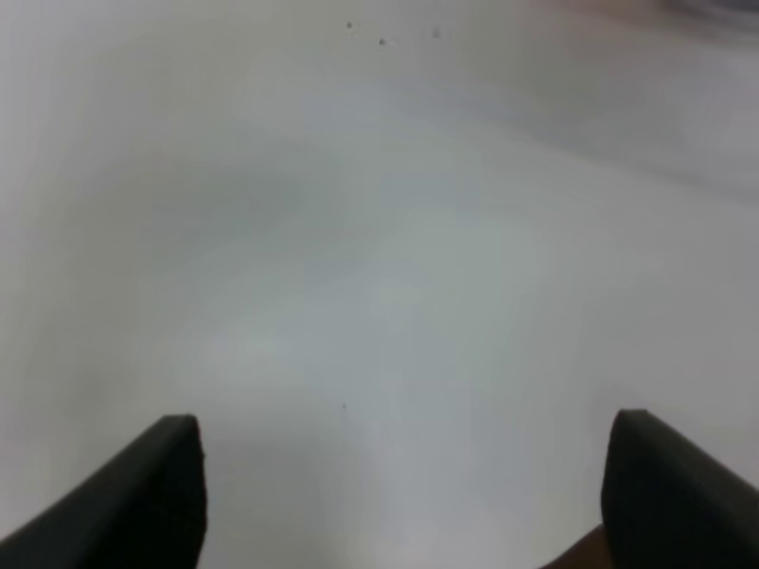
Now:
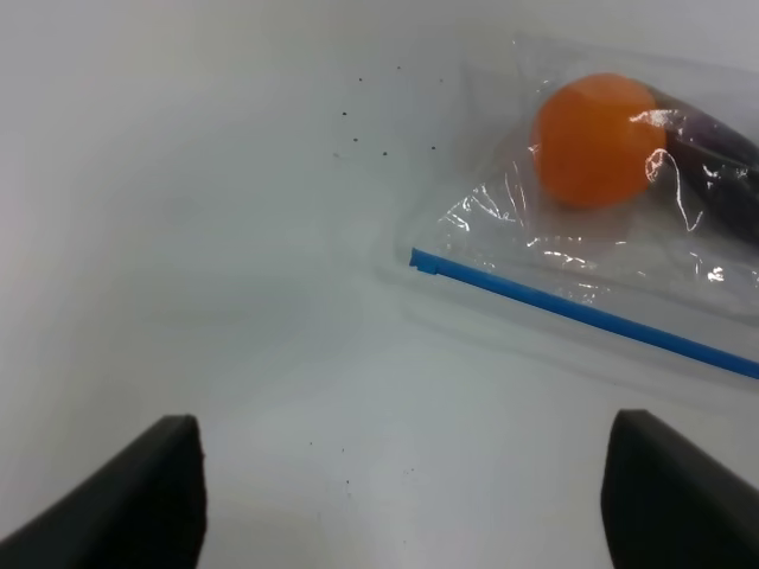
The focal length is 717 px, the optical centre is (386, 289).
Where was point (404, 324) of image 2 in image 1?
[403, 239]
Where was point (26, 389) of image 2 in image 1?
[3, 311]
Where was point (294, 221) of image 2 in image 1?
[282, 123]
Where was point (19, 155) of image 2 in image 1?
out of view
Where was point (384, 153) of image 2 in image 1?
[381, 44]
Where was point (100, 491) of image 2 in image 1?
on the gripper
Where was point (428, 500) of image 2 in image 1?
[428, 426]
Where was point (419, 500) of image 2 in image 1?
[418, 426]
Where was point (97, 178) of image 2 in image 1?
[64, 75]
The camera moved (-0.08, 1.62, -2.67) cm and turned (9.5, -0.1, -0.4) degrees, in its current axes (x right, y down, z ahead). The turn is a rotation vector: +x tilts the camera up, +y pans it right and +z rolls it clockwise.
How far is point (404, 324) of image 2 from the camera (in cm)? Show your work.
In image 1: (403, 239)
Lens distortion: small
With the camera's turn undone = (403, 239) rotated by (-9.5, 0.1, 0.4) degrees = (404, 358)
Disparity in y = 358 - 324 = 34 px
Pixels from centre = 358 - 289 = 69 px
Depth = (focal length * move down - pixels from centre * move ahead) / disparity = (717 * 1.62 - 69 * (-2.67)) / 34 = (1161.54 - (-184.23)) / 34 = 1345.77 / 34 = 39.6 cm
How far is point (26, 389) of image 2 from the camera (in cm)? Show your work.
In image 1: (3, 311)
Lens distortion: small
With the camera's turn undone = (3, 311) rotated by (-9.5, 0.1, 0.4) degrees = (-3, 429)
Disparity in y = 429 - 389 = 40 px
Pixels from centre = 429 - 289 = 140 px
Depth = (focal length * move down - pixels from centre * move ahead) / disparity = (717 * 1.62 - 140 * (-2.67)) / 40 = (1161.54 - (-373.8)) / 40 = 1535.34 / 40 = 38.4 cm
